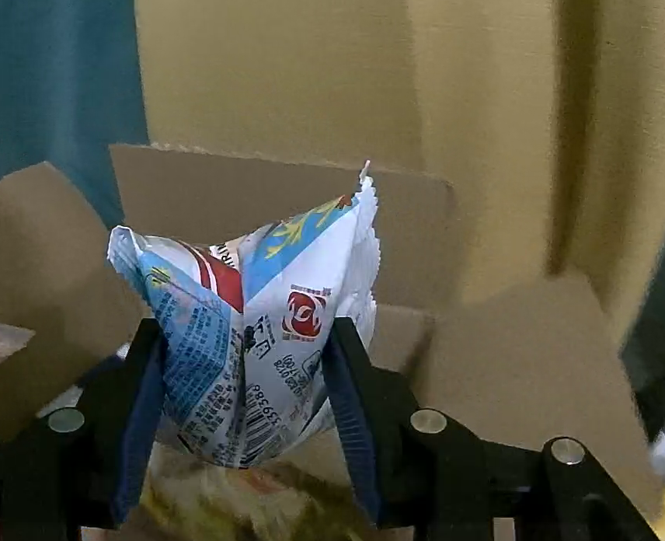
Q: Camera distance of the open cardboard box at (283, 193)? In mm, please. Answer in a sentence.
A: From where the picture was taken, the open cardboard box at (283, 193) is about 328 mm away.
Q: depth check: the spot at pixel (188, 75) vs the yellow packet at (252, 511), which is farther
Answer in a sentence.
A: Measured from the camera, the farther of the spot at pixel (188, 75) and the yellow packet at (252, 511) is the spot at pixel (188, 75).
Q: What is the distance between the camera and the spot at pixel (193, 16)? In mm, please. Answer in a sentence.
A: From the viewpoint of this photo, the spot at pixel (193, 16) is 275 mm away.
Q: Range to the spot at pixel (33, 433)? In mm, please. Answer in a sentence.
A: The camera is separated from the spot at pixel (33, 433) by 69 mm.
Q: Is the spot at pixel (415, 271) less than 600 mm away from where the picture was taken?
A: Yes.
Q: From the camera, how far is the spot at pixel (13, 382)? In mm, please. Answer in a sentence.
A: The estimated depth of the spot at pixel (13, 382) from the camera is 271 mm.
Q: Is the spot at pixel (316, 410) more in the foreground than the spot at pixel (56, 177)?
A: Yes.
